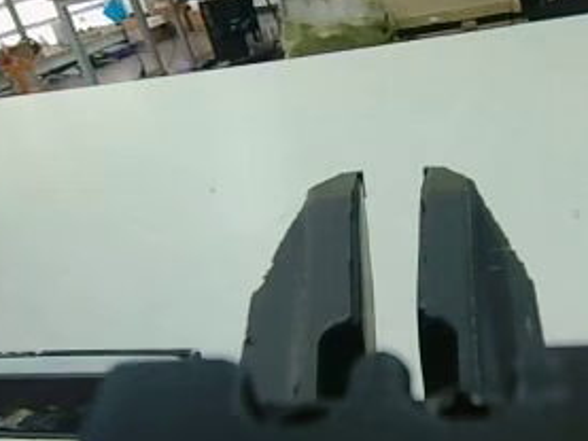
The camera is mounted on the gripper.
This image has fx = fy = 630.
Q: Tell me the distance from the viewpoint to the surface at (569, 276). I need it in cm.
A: About 23.0 cm
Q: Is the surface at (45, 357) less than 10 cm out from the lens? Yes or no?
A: No
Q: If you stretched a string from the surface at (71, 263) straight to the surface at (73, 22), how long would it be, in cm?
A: About 361.6 cm
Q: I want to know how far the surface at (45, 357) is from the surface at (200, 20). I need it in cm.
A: About 374.6 cm
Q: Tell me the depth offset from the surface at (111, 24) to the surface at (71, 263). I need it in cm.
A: About -361.6 cm
